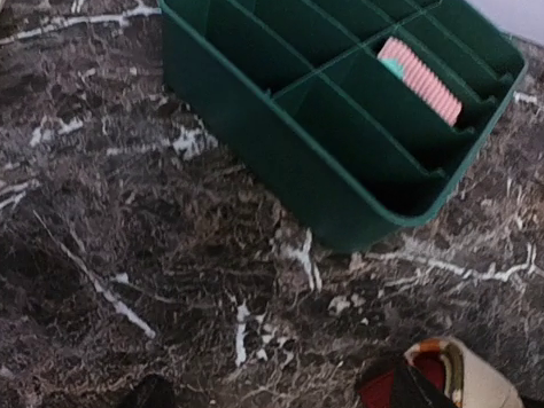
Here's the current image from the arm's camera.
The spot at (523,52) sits 20.5 inches from the camera.
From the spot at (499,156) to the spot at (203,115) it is 12.4 inches.
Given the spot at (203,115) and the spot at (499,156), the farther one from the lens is the spot at (499,156).
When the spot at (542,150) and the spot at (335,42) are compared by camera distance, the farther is the spot at (542,150).
